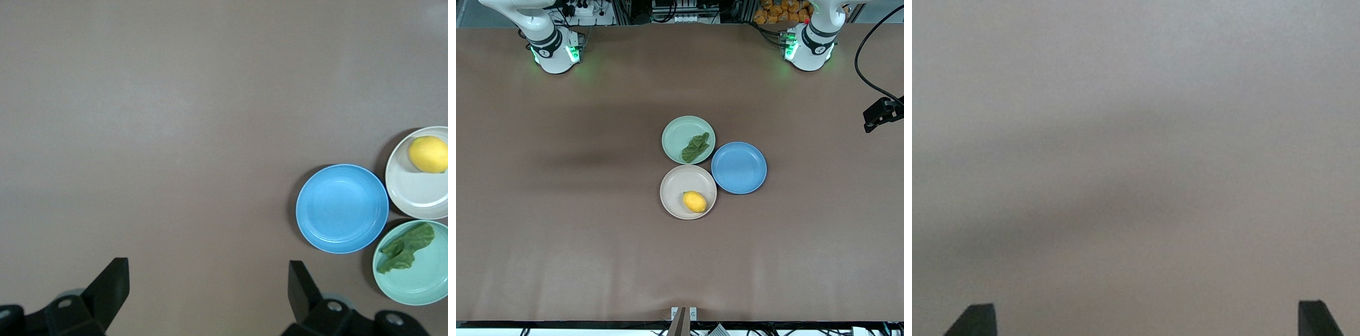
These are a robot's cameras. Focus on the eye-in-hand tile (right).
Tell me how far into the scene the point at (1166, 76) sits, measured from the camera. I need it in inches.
Roughly 22.8 in from the viewpoint.
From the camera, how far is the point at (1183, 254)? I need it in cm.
Looks like 63.2 cm.
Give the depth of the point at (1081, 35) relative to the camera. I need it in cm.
It's roughly 57.5 cm from the lens.
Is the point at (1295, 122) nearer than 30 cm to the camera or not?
No
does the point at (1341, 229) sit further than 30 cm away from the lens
Yes
